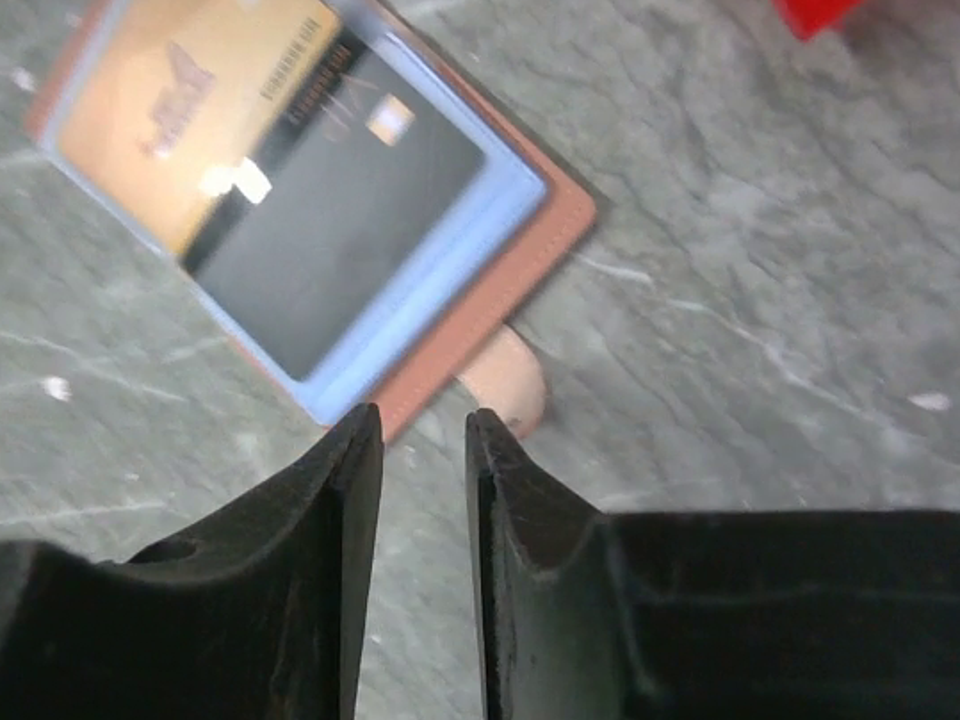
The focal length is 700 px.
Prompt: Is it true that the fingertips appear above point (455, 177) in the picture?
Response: no

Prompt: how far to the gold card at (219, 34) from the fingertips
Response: 12.4 centimeters

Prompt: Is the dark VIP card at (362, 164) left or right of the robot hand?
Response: left

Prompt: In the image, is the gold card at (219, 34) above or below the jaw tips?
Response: above

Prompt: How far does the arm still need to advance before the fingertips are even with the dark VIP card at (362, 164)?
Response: 7.3 centimeters

